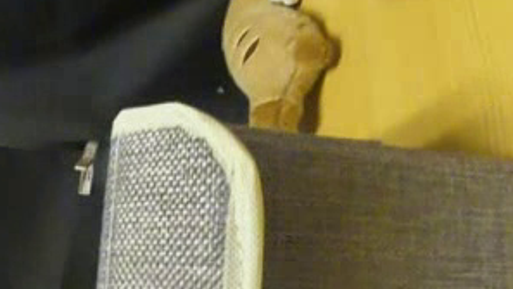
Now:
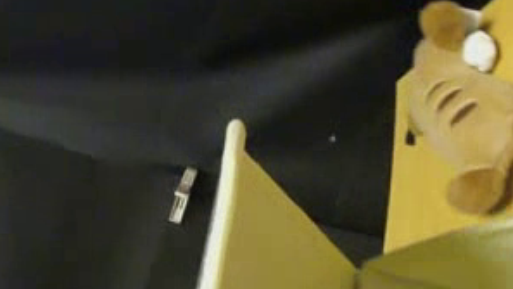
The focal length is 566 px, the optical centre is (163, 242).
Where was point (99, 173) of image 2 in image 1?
[15, 161]
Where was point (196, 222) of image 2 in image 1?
[99, 191]
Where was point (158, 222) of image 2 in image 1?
[69, 197]
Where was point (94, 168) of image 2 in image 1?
[3, 159]
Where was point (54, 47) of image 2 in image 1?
out of view
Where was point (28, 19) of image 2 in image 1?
out of view
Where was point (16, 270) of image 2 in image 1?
out of view
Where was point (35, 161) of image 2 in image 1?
out of view
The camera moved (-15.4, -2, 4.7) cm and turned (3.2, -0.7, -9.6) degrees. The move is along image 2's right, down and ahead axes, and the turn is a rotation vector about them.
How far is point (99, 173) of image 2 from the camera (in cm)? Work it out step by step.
In image 1: (15, 161)
Lens distortion: too large to triangulate
Depth by eye ~ 113.5 cm
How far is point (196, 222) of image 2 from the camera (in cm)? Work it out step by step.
In image 1: (99, 191)
Lens distortion: too large to triangulate
Depth by eye ~ 110.6 cm
